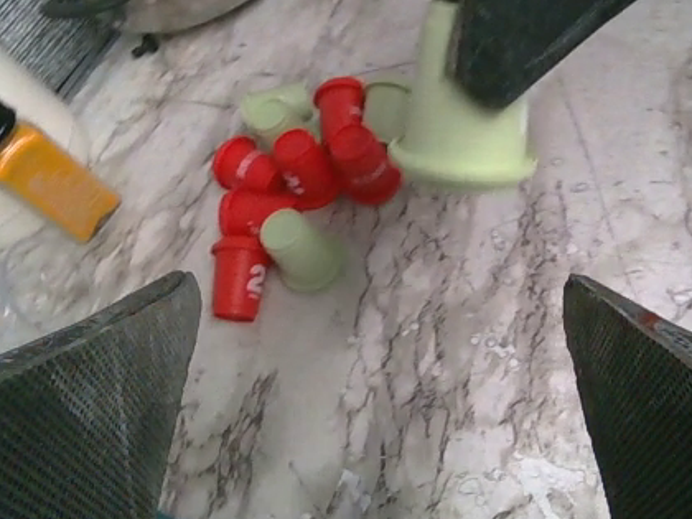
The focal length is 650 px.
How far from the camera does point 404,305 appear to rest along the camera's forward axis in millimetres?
336

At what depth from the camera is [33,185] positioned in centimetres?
41.2

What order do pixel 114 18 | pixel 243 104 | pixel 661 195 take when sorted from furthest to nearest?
1. pixel 114 18
2. pixel 243 104
3. pixel 661 195

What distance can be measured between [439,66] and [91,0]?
0.411 m

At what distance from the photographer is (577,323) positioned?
137 mm

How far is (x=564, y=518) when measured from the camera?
0.855 feet

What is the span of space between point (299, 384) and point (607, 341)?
0.237 metres

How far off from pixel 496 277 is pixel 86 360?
0.249 meters

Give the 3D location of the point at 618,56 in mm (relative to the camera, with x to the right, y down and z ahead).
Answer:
(159, -118, 359)

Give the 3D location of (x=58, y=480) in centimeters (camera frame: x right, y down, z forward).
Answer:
(-4.0, 3.1, 9.5)

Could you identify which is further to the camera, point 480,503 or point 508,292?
point 508,292

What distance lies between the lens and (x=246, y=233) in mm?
373

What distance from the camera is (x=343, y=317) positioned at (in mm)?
347

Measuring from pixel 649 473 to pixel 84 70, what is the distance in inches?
23.62

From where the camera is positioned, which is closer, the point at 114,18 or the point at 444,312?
the point at 444,312

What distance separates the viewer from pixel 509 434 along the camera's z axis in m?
0.284

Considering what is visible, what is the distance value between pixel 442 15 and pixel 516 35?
23 millimetres

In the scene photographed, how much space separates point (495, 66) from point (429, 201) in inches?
9.26

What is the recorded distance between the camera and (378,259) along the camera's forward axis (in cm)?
35.7

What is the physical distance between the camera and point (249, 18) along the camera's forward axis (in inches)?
20.58

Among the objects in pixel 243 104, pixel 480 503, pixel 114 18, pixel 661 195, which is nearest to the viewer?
pixel 480 503

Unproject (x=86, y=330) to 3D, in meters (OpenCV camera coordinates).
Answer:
(-0.043, 0.012, 0.110)

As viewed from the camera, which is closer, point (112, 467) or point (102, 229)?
point (112, 467)
